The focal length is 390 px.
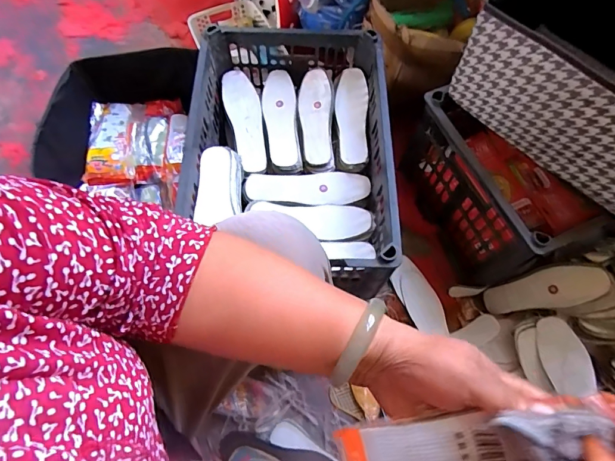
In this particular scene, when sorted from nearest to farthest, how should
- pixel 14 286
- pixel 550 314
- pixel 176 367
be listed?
pixel 14 286 → pixel 176 367 → pixel 550 314

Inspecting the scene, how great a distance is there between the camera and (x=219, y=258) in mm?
303

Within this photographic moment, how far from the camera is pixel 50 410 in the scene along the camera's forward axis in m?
0.206

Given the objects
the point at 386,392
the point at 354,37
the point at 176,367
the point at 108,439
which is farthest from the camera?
the point at 354,37

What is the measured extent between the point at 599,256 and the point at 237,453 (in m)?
0.721

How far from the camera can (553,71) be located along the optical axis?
52.8 centimetres

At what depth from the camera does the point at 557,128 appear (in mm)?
573

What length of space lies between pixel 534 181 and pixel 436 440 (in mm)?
777

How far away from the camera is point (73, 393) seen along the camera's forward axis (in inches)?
8.68

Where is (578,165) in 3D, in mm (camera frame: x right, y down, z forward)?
(408, -97, 589)

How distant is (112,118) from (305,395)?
30.42 inches

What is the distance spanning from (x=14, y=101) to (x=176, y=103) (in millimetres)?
479

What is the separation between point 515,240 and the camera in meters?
0.656

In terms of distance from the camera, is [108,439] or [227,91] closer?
[108,439]

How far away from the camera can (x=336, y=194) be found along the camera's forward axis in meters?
0.753

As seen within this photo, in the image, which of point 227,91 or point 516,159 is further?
point 516,159

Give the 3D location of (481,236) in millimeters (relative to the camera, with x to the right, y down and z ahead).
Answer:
(338, 12, 762)

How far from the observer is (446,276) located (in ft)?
2.724

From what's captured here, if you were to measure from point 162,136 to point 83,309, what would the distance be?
2.551 ft

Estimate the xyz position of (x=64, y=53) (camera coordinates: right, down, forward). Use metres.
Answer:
(-0.701, -0.512, 1.129)

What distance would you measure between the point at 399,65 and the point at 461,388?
744 mm

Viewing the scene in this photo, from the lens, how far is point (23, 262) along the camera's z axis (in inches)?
8.25
